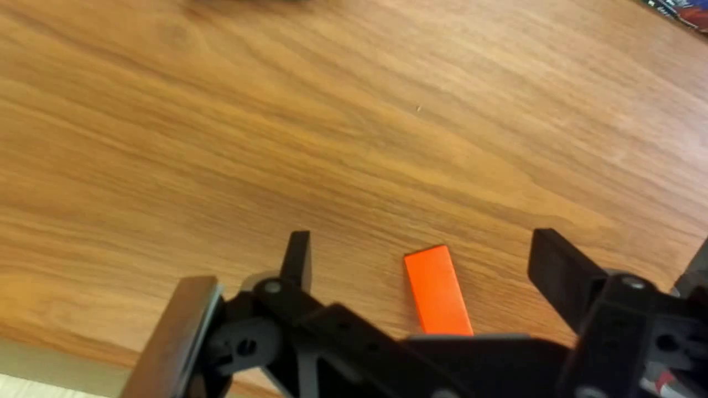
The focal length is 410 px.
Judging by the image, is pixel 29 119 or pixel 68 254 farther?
pixel 68 254

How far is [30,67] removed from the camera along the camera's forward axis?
220 mm

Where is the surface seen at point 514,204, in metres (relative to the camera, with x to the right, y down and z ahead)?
(0.108, 0.003, 0.273)

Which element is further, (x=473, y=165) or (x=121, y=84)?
(x=473, y=165)

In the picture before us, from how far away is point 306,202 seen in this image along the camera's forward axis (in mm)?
259

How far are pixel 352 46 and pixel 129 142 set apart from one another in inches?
5.56

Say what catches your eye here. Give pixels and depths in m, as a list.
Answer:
- orange block (438,293): 0.282 m

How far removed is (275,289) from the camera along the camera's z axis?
0.112 meters

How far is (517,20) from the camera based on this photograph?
23.5 cm

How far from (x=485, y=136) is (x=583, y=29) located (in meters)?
0.082

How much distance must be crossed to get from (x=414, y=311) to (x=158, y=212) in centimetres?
18.4

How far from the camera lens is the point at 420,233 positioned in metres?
0.273

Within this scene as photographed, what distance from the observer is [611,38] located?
0.796ft

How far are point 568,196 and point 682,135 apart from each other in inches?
3.20

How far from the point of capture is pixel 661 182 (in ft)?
0.906

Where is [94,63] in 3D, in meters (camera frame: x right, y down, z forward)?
(-0.142, -0.075, 0.222)

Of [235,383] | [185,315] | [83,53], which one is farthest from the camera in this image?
[235,383]

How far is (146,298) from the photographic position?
0.269 metres
